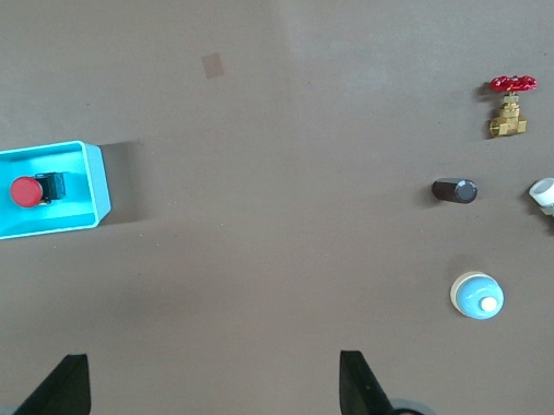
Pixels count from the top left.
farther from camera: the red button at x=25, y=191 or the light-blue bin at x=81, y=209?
the light-blue bin
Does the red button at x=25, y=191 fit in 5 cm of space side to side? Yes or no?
yes
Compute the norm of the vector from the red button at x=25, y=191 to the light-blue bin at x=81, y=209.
9.2 cm
